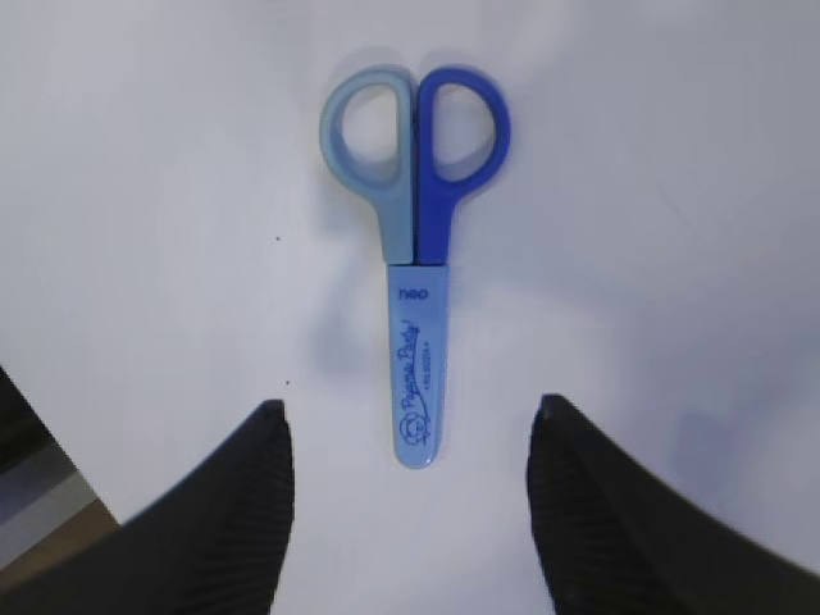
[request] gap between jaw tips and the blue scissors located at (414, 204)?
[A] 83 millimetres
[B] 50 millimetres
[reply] [A] 83 millimetres
